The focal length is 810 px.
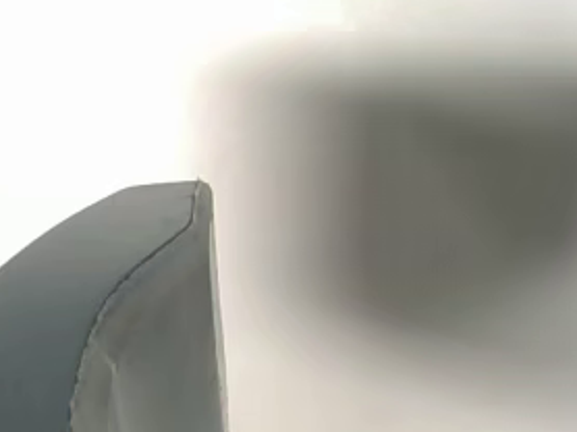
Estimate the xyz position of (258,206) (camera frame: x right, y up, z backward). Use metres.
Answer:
(-0.010, 0.003, -0.254)

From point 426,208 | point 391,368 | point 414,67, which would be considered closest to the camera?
point 414,67

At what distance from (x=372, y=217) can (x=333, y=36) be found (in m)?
0.058

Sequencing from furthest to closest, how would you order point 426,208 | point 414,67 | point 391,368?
point 391,368 → point 426,208 → point 414,67

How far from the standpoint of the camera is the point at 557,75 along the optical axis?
228 millimetres

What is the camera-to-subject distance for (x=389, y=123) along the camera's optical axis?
0.238 m

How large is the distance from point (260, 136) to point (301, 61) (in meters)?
0.026

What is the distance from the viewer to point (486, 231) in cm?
25.3

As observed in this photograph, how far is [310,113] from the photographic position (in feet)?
0.778

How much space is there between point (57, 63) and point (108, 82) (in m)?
0.016

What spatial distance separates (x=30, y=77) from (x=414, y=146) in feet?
0.374

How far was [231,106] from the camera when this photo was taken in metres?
0.237

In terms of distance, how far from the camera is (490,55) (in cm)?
22.6

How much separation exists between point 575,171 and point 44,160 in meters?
0.158

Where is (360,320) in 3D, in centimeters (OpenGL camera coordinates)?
(2.3, -3.5, -27.3)

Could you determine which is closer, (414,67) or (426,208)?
(414,67)

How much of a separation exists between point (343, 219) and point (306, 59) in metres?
0.052

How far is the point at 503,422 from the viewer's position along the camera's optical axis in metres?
0.291

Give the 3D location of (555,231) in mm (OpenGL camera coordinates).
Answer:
(79, -5, -252)

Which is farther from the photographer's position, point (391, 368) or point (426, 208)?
point (391, 368)

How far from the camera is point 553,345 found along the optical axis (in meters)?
0.273

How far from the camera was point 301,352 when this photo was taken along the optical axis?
281mm
